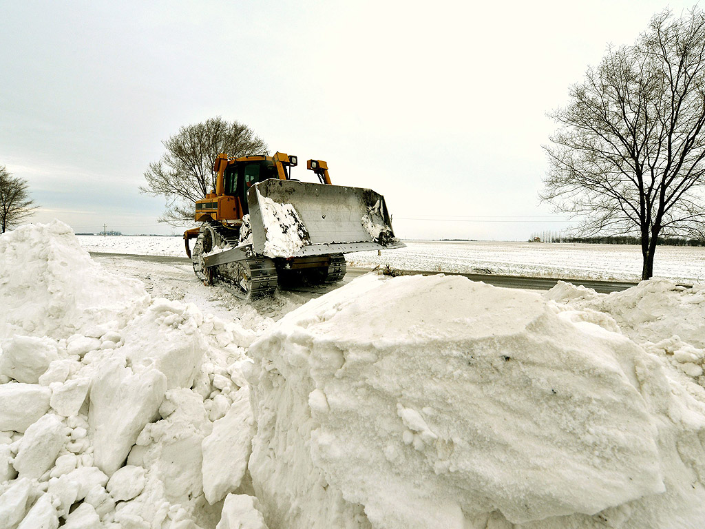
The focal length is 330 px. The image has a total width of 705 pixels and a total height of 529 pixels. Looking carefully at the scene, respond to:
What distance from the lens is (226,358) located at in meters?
3.18

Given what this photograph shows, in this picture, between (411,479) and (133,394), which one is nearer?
(411,479)

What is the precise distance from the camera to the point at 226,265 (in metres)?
8.36

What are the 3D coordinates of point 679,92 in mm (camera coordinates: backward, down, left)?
(-8102, -4267, -8132)

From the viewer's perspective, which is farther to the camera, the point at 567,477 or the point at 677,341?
the point at 677,341

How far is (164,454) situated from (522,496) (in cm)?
207

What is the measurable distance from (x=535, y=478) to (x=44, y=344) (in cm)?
339

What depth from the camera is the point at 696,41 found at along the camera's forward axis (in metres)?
7.84

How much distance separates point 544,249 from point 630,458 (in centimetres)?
3713

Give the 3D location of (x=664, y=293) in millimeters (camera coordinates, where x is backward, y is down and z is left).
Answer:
(-3061, 275, -2923)

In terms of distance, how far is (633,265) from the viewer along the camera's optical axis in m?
18.0

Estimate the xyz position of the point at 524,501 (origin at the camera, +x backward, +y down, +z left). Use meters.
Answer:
(-1.17, 0.85, -0.62)

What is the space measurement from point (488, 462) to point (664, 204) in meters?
11.0

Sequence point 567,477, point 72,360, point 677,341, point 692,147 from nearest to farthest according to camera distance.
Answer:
1. point 567,477
2. point 677,341
3. point 72,360
4. point 692,147

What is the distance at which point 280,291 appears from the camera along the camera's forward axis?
8211 mm

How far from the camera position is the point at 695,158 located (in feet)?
26.8

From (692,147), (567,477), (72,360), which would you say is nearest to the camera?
(567,477)

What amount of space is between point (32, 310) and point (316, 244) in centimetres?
442

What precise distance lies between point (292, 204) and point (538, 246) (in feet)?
124

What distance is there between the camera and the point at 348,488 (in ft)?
4.52

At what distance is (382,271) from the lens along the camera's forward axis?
283 centimetres

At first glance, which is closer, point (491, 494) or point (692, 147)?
point (491, 494)

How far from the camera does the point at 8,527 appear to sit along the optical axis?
1.57 metres
